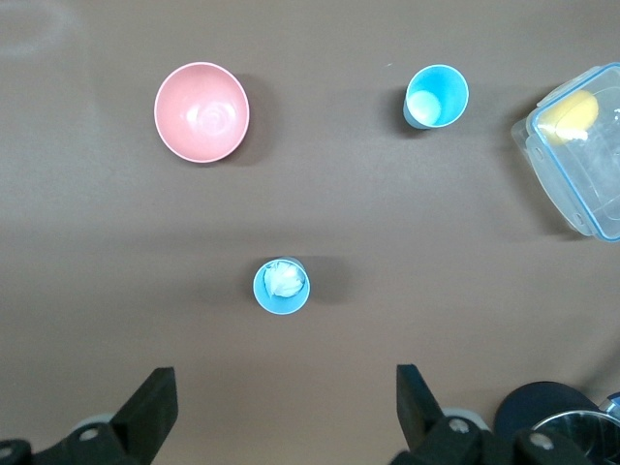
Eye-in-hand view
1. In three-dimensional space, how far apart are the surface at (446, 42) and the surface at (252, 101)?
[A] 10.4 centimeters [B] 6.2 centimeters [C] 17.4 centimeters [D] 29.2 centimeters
D
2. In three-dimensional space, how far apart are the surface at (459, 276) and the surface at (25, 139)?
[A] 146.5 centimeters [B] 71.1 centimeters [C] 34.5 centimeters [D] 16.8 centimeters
B
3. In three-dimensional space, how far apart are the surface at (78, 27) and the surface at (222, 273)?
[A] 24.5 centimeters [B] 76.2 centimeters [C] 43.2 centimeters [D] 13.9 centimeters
C
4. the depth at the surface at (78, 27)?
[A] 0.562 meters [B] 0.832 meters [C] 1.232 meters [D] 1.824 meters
A
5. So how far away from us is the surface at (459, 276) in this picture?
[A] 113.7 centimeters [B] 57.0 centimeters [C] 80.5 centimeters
B
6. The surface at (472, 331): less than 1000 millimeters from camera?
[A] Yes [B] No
A
